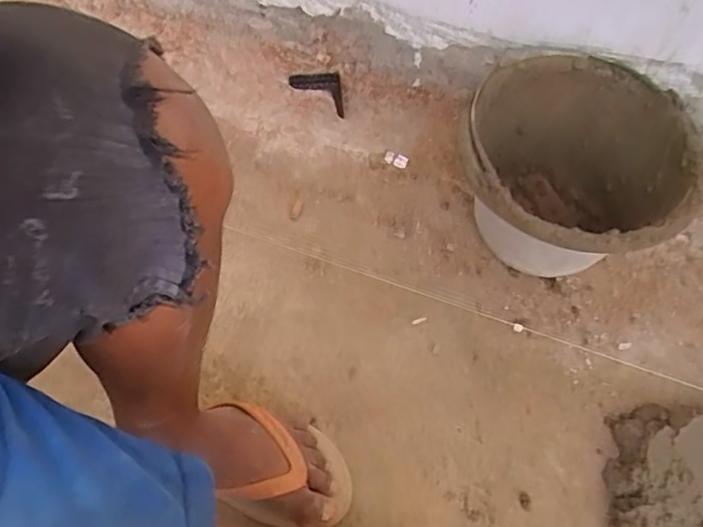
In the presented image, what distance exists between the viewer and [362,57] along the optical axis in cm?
93.9

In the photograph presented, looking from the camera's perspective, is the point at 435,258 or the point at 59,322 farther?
the point at 435,258

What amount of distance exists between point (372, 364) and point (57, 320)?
16.95 inches

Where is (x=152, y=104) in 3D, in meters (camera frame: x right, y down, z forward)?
(-0.073, -0.059, 0.216)

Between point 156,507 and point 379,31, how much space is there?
29.51 inches

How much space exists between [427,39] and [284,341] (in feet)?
1.567

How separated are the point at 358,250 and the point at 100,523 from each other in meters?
0.516

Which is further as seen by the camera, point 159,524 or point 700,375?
point 700,375

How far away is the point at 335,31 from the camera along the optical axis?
3.067 ft

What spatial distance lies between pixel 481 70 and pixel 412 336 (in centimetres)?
40.8

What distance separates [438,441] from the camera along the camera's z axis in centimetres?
61.9

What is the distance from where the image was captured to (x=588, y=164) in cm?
72.9

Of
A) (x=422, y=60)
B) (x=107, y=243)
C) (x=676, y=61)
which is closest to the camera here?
(x=107, y=243)

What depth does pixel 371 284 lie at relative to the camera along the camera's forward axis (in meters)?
0.682

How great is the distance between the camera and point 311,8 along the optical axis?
35.12 inches

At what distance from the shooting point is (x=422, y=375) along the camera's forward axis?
2.122 feet

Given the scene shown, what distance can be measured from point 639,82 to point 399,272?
34.7cm

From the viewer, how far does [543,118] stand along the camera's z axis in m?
0.717

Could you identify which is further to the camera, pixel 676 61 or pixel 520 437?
pixel 676 61

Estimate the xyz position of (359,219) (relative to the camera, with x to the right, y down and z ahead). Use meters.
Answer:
(0.011, -0.059, 0.784)

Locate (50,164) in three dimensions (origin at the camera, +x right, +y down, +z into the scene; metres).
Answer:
(-0.103, -0.034, 0.201)

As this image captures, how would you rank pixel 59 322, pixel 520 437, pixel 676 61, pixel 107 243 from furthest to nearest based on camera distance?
pixel 676 61 > pixel 520 437 > pixel 59 322 > pixel 107 243

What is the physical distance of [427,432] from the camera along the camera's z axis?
623mm
